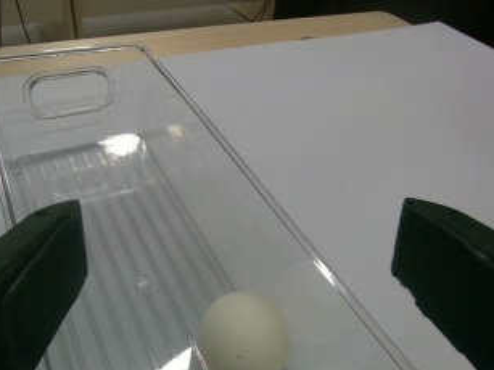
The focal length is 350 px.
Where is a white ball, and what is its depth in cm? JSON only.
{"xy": [243, 340], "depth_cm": 14.4}
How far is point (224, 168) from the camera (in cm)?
17.4
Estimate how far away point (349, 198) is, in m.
0.261
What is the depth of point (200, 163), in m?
0.198
